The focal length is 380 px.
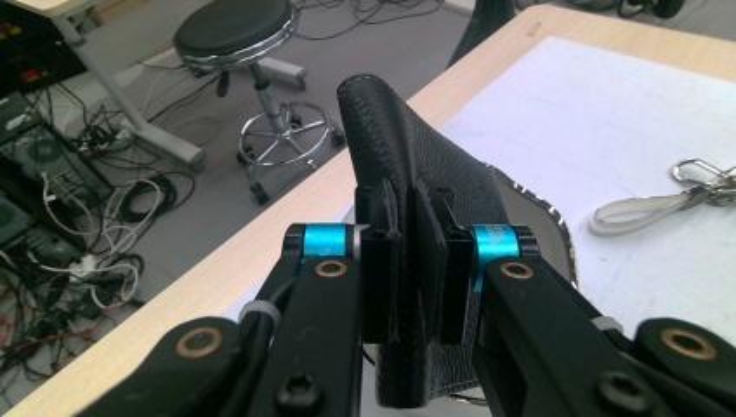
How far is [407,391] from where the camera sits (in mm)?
99

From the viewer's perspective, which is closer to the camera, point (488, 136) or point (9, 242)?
point (488, 136)

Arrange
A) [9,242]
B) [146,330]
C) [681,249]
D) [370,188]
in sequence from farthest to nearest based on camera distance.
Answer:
1. [9,242]
2. [146,330]
3. [681,249]
4. [370,188]

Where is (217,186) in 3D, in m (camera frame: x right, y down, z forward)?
(-0.534, -0.078, 1.334)

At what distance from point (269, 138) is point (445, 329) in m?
1.380

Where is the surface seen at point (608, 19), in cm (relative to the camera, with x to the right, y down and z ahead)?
(32.1, -25.2, 50.0)

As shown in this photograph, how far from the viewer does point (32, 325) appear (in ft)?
3.477

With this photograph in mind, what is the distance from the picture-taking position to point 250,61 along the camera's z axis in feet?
2.974

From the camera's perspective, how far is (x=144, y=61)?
2.067 meters

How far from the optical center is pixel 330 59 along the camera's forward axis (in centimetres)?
175.5

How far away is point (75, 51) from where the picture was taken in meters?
1.263

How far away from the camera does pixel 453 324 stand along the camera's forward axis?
8.7 centimetres

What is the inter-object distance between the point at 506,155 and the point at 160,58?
2.265m

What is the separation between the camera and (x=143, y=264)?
1.165 m

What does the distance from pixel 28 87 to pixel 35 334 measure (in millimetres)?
1709

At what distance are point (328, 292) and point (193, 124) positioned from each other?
175.5cm

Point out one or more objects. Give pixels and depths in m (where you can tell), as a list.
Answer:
- black round stool (235, 35): 0.898 m
- black stitched leather pouch (417, 165)

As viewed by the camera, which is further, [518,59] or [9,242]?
[9,242]
